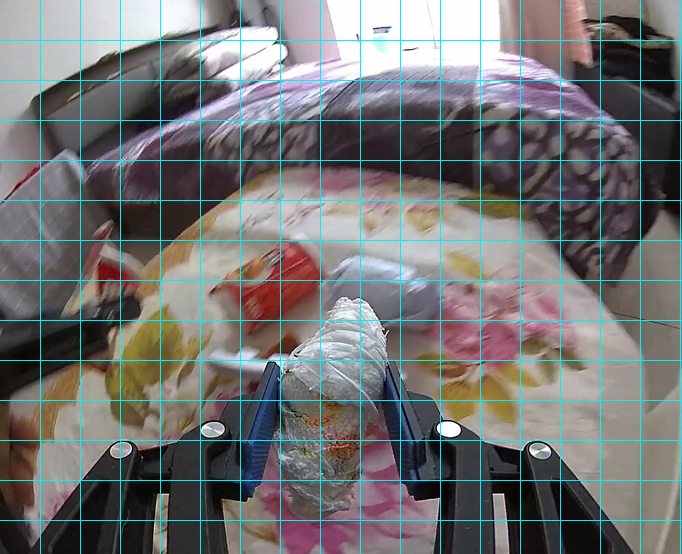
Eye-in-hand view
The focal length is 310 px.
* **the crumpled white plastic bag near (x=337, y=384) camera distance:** 99 mm
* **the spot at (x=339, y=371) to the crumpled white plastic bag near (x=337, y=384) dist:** 5 mm
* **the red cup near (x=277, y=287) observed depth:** 268 mm
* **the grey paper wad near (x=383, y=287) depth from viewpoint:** 230 mm
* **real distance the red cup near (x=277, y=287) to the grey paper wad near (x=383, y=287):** 94 mm
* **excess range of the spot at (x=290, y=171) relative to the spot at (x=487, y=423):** 352 mm
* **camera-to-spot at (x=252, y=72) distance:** 1430 mm
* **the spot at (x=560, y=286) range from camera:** 258 mm
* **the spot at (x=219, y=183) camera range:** 650 mm
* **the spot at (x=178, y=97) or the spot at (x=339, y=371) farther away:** the spot at (x=178, y=97)
